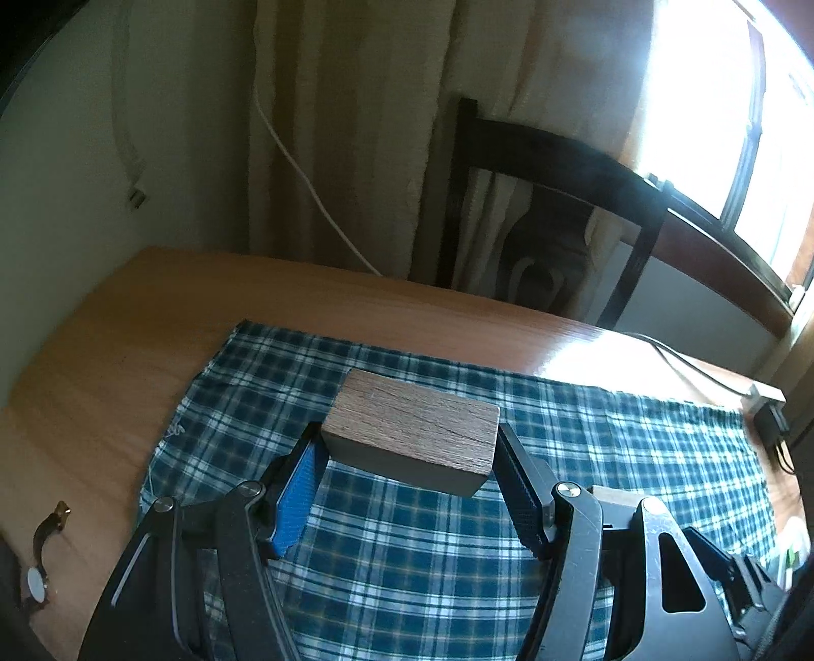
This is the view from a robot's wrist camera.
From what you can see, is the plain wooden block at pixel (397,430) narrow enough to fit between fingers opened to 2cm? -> Nope
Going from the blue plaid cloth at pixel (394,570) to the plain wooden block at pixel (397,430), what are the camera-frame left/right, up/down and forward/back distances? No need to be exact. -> Right by 0cm, up by 9cm, back by 3cm
